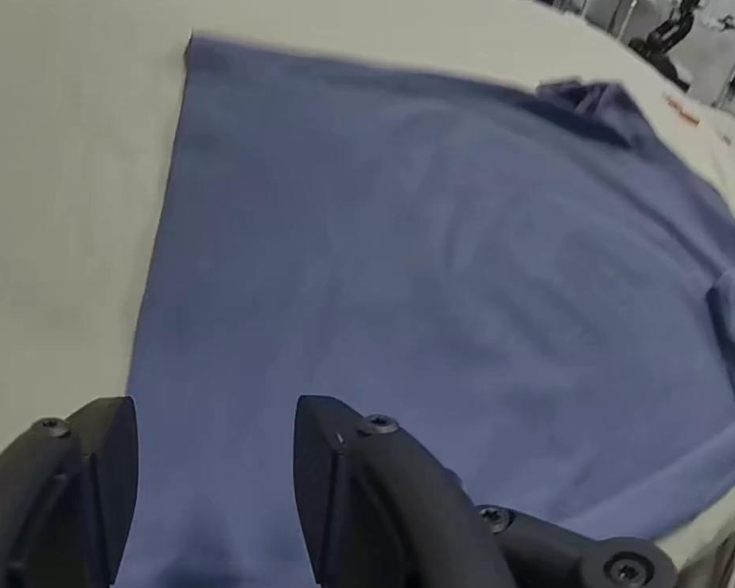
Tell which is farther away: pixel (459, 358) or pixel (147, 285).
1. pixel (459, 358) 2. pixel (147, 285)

1

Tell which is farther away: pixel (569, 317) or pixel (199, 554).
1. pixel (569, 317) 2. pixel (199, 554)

1

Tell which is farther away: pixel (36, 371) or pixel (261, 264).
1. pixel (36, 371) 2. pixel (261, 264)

2

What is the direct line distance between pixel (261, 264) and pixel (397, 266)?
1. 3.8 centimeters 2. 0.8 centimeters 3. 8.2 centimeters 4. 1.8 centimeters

3

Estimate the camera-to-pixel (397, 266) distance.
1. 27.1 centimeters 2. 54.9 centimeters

1

